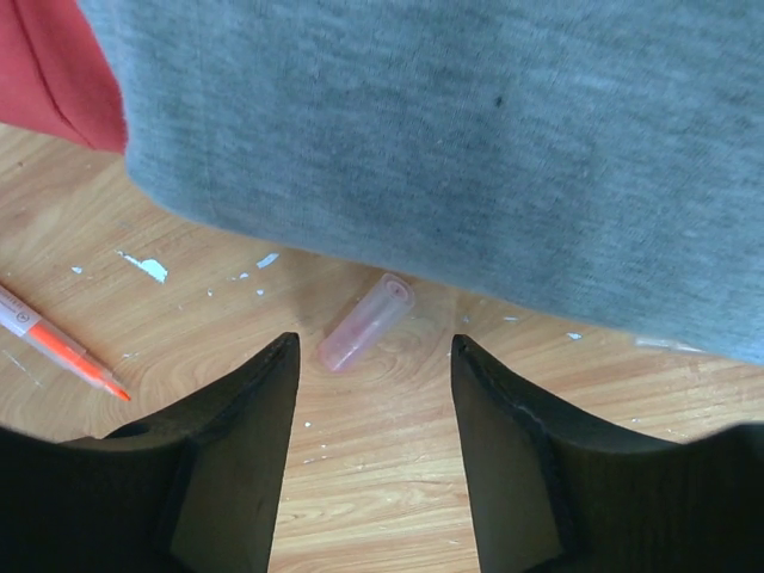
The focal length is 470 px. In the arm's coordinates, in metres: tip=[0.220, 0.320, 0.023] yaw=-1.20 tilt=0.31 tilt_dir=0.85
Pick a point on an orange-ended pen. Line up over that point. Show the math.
Orange-ended pen: pixel (19, 319)
Spot straight below the gripper: (359, 341)
Gap right in the image ≈ -0.124 m
Gap up in the image ≈ -0.004 m
Image right, in the arm's axes = (cos(yaw), sin(yaw)) = (cos(-1.20), sin(-1.20)) = (0.362, -0.932)
Image up, in the arm's axes = (-sin(yaw), cos(yaw)) = (0.932, 0.362)
Move = gap right * image right + gap up * image up = -0.124 * (0.362, -0.932) + (-0.004) * (0.932, 0.362) = (-0.049, 0.114) m
New position = tip + move = (0.220, 0.320) + (-0.049, 0.114) = (0.171, 0.434) m
Distance to move = sqrt((-0.049)^2 + 0.114^2) = 0.124 m
Lined up to begin with (within 0.02 m)? 0.124 >= 0.02, so no
